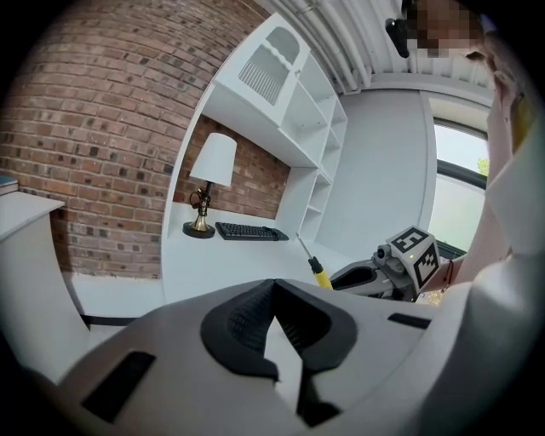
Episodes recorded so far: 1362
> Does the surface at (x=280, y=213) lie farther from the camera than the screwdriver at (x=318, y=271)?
yes
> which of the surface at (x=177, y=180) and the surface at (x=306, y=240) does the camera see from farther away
surface at (x=306, y=240)
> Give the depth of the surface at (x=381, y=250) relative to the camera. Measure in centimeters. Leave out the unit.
18
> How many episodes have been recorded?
1362 episodes
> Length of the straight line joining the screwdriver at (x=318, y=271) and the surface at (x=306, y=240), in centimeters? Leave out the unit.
86
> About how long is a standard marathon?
About 42.2 kilometres
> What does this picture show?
It is a wide-angle view from a gripper's camera of a white desk with a lamp, a black keyboard and a second gripper holding a yellow and black screwdriver.
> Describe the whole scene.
A white desk with shelves and a cabinet above it stands against a red-brown brick wall, with a lamp and a black keyboard on top. A gripper with black jaws fills the foreground, and another device with a black-and-white marker cube is on the right near a yellow-handled screwdriver. A person is partly in view at the right edge, near a window.
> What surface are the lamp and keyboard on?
They are on a white desk against a brick wall.
